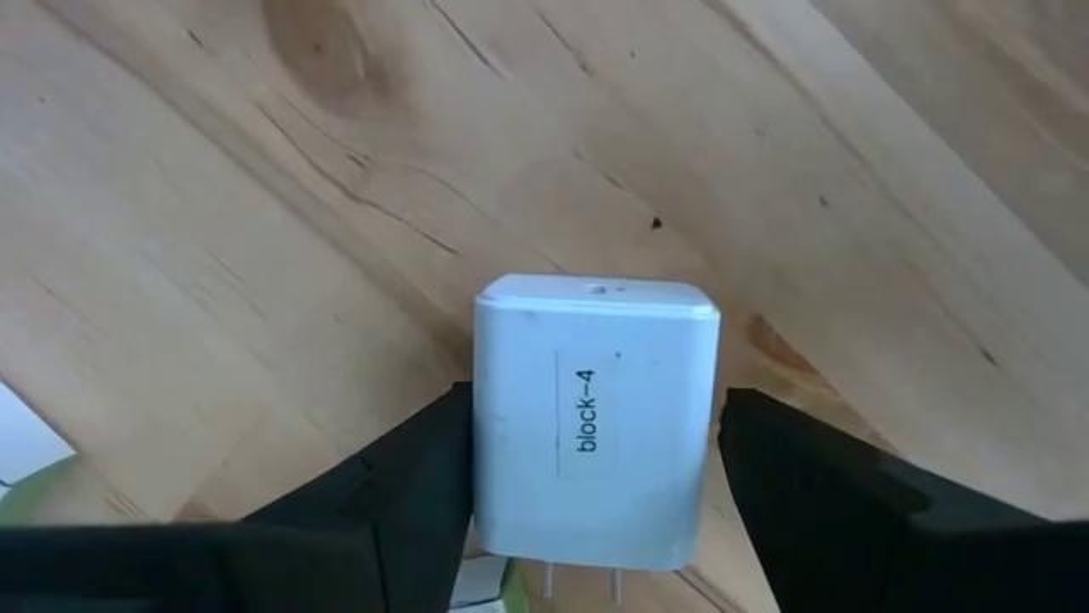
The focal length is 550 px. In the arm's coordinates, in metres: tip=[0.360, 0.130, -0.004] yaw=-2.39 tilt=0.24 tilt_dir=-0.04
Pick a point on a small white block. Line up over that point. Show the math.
Small white block: pixel (594, 424)
Where the gripper would land: (609, 400)
Gap right in the picture ≈ 0.000 m
Gap up in the picture ≈ 0.004 m
Picture right, in the arm's axes = (cos(yaw), sin(yaw)) = (cos(-2.39), sin(-2.39)) = (-0.731, -0.683)
Picture up, in the arm's axes = (-sin(yaw), cos(yaw)) = (0.683, -0.731)
Move = gap right · picture right + gap up · picture up = 0.000 · (-0.731, -0.683) + 0.004 · (0.683, -0.731) = (0.003, -0.003) m
Goal = tip + move = (0.360, 0.130) + (0.003, -0.003) = (0.363, 0.127) m
Length of the move = √(0.003² + (-0.003)²) = 0.004 m
Lined up to begin with (within 0.02 m)? 0.004 < 0.02, so yes
